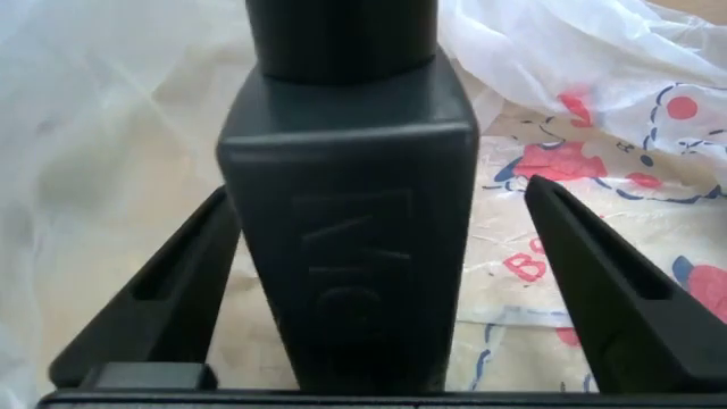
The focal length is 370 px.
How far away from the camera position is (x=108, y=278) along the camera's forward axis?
0.099 m

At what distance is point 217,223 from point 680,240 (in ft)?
0.627

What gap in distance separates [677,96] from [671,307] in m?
0.160

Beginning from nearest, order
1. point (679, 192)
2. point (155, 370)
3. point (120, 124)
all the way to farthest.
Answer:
1. point (155, 370)
2. point (120, 124)
3. point (679, 192)

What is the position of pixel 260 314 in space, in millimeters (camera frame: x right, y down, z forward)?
(-39, 42, 146)

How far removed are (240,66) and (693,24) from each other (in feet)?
0.692

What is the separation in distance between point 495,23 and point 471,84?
3.4 cm

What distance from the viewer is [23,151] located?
7.9cm

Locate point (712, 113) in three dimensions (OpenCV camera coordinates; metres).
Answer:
(0.165, -0.044, 0.170)

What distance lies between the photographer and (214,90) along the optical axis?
133 millimetres

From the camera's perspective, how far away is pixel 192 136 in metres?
0.131

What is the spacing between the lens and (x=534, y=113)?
219 millimetres

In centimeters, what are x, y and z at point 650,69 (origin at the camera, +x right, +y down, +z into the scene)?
(14.6, -6.9, 18.3)

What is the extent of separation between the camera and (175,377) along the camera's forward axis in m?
0.060

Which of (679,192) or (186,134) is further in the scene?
(679,192)

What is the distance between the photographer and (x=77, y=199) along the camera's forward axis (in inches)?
3.69

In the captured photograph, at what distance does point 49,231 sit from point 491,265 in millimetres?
154

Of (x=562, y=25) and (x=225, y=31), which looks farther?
(x=562, y=25)

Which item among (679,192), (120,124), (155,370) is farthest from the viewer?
(679,192)

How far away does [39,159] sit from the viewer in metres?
0.083

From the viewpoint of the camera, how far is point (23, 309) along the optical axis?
75 mm

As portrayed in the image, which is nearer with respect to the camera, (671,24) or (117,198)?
(117,198)

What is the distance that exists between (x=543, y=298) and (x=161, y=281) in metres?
0.137
